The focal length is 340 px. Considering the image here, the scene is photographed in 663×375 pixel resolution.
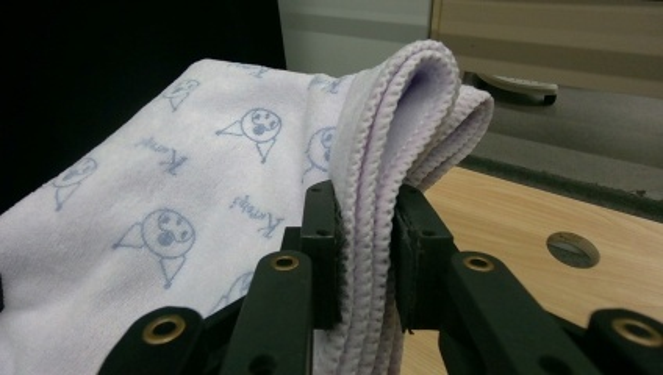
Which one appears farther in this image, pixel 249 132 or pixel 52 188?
pixel 249 132

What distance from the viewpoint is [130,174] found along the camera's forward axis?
0.12 m

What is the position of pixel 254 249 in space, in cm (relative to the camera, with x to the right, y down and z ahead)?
(-2.4, 1.9, 10.4)

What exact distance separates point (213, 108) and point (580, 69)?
1.37m

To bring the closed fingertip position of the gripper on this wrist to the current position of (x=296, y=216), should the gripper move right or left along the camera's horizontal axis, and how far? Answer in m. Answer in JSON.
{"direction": "left", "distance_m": 0.020}

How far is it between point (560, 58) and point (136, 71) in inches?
53.63

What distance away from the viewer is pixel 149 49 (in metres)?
1.02

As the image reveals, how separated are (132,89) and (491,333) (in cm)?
119.4

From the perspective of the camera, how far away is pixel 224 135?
138 mm

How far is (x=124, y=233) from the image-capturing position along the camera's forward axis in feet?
0.35

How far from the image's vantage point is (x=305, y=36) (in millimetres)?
1540

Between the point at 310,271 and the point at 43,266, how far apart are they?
3.57 inches

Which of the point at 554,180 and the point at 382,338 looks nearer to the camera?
the point at 382,338

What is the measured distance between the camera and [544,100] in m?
1.67

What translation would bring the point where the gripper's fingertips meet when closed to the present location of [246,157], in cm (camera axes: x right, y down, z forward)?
(-4.2, -1.8, 2.0)

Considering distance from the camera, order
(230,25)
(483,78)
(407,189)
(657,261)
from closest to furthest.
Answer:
(407,189), (657,261), (230,25), (483,78)

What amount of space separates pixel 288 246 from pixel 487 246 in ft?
1.16

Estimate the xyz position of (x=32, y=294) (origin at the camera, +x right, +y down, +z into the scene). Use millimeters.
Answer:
(-89, 32, 101)

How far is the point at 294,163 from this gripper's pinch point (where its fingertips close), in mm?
32

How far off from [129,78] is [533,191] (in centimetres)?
108.2

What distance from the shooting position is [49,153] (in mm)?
910

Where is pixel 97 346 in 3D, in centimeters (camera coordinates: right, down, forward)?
(-6.5, 4.5, 9.4)

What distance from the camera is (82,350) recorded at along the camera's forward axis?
9.4cm

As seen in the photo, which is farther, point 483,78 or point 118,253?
point 483,78

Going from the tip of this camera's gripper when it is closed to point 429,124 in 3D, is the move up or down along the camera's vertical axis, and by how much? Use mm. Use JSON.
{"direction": "up", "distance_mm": 23}

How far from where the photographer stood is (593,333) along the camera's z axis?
56mm

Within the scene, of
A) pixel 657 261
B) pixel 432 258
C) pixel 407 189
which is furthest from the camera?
pixel 657 261
